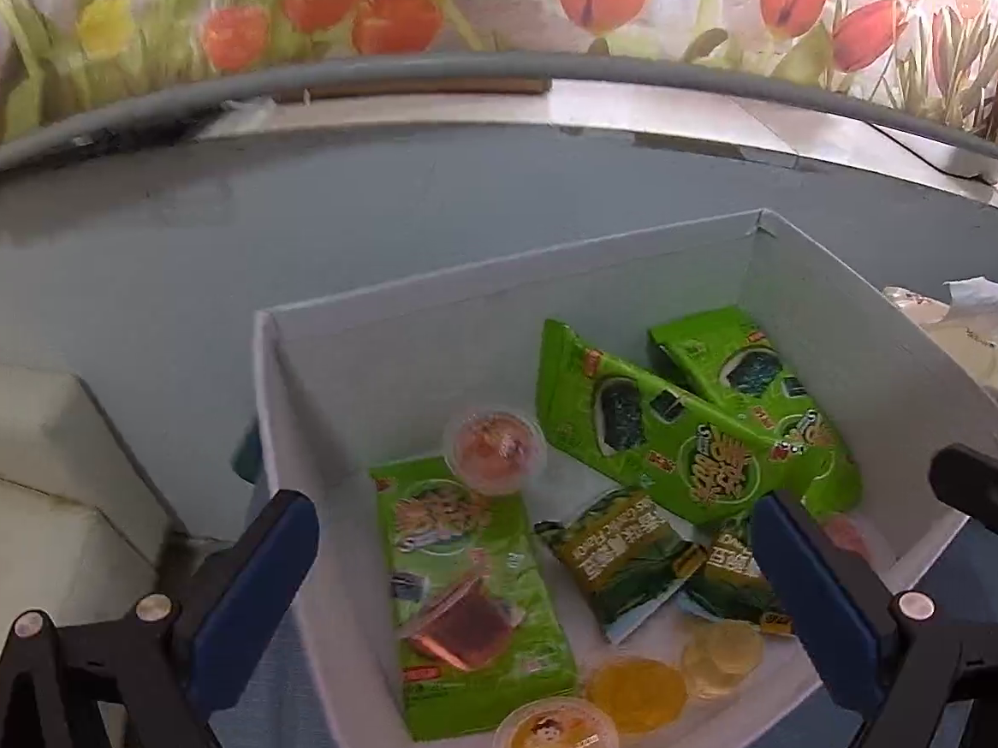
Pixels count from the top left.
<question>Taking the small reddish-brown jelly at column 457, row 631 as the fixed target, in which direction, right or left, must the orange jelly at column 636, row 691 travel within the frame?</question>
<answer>left</answer>
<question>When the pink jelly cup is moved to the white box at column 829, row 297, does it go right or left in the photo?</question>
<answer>right</answer>
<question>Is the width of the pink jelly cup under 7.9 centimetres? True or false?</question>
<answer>true</answer>
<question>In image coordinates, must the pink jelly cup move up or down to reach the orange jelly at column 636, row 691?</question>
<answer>down</answer>
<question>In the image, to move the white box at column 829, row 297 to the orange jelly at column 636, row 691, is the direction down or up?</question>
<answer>down</answer>
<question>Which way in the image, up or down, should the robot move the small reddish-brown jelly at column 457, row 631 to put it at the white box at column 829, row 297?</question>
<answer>up</answer>
